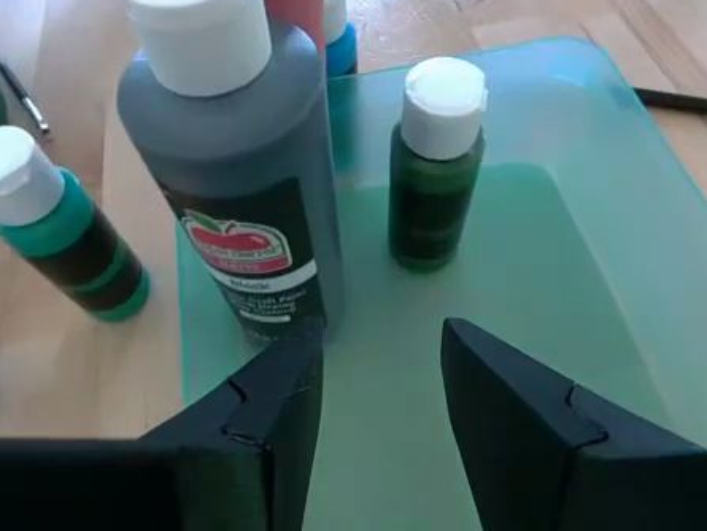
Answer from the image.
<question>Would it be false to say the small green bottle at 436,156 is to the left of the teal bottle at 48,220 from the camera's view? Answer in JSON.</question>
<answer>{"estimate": "yes"}</answer>
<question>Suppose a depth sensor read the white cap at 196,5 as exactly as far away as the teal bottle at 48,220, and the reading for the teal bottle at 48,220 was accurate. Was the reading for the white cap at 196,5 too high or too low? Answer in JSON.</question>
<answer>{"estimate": "too high"}</answer>
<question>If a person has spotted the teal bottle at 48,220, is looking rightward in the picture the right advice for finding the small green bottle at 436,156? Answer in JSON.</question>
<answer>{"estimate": "yes"}</answer>
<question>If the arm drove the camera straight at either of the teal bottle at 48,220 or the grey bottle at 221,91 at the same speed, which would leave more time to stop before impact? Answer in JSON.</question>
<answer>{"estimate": "the teal bottle"}</answer>
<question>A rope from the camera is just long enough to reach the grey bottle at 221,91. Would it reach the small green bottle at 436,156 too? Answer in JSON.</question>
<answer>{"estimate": "no"}</answer>
